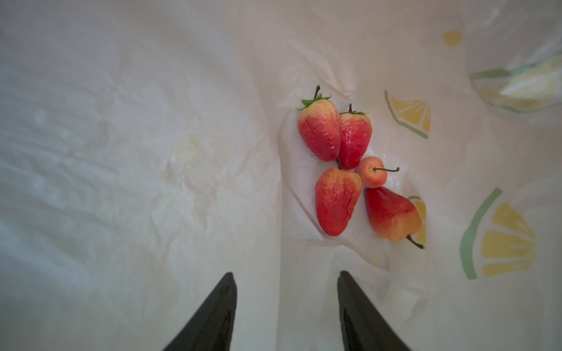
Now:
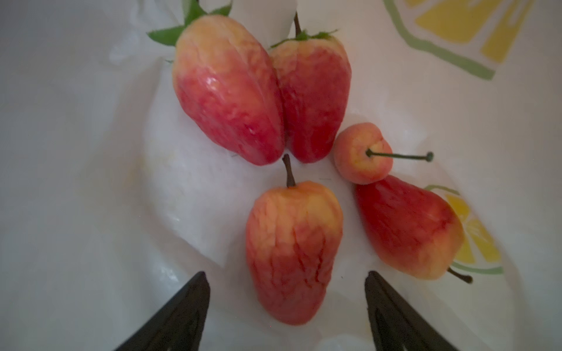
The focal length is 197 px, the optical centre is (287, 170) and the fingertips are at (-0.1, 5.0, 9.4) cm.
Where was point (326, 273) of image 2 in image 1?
[350, 209]
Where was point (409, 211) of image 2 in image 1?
[390, 201]
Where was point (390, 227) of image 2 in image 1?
[380, 207]
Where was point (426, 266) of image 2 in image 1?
[395, 227]
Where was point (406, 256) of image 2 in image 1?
[386, 222]
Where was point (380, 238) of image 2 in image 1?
[374, 214]
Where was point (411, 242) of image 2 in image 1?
[389, 214]
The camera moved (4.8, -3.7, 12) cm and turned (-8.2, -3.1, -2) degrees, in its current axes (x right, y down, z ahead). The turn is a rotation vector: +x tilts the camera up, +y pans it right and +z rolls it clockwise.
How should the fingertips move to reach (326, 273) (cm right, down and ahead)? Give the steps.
In image 1: (350, 209)
Lens distortion: small
Corrected for the turn = (350, 209) rotated by (8.2, 3.1, 2) degrees = (360, 183)
Shift in y = 183 - 273 = -90 px
Pixels from centre = 183 - 170 = 13 px
Depth = (focal length * move down - pixels from centre * move ahead) / shift = (197 * (-3.7) - 13 * 12) / (-90) = (-728.9 - 156) / (-90) = -884.9 / (-90) = 9.8 cm
Right of the camera: about 1.9 cm
Down from the camera: about 4.8 cm
Offset = (right, down, depth) - fingertips = (1.9, 4.8, 9.8) - (-0.1, 5.0, 9.4) = (2.0, -0.2, 0.4) cm
Would closing now pinch that exact spot? maybe
